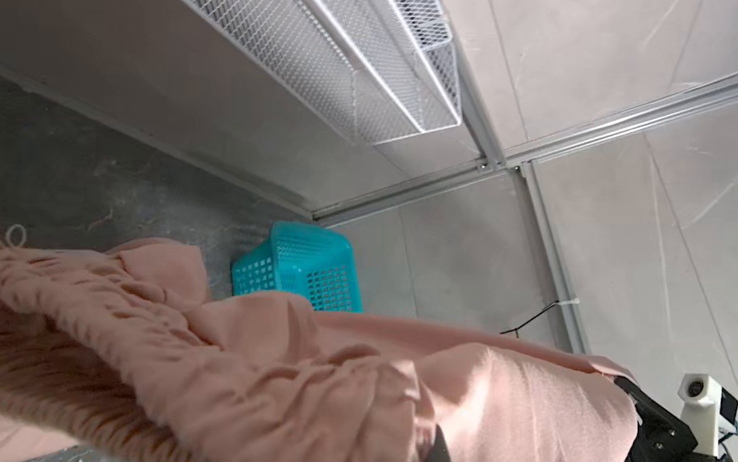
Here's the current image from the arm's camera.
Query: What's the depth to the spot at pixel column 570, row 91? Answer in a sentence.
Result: The image puts the spot at pixel column 570, row 91 at a depth of 689 mm.
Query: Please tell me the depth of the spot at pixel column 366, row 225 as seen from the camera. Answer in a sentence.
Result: Measured from the camera, the spot at pixel column 366, row 225 is 1016 mm away.
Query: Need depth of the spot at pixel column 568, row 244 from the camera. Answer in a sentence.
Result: The distance between the camera and the spot at pixel column 568, row 244 comes out to 819 mm.
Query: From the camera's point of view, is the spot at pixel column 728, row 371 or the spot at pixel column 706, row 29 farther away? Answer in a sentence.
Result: In terms of distance to the camera, between the spot at pixel column 706, row 29 and the spot at pixel column 728, row 371 the larger belongs to the spot at pixel column 728, row 371.
